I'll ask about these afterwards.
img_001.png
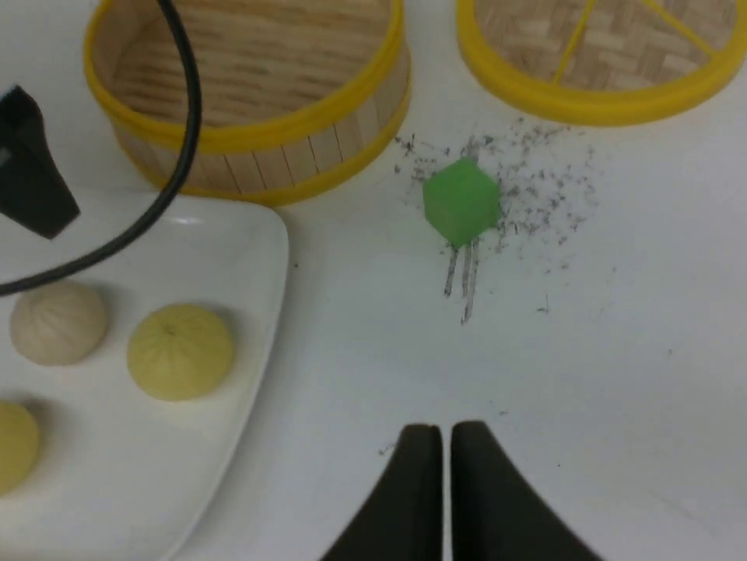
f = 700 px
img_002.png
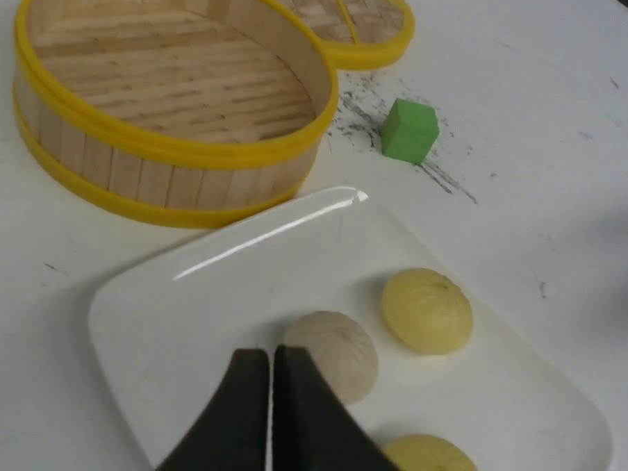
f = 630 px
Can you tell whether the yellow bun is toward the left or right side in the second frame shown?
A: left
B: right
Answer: B
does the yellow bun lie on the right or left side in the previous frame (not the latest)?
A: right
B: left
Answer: B
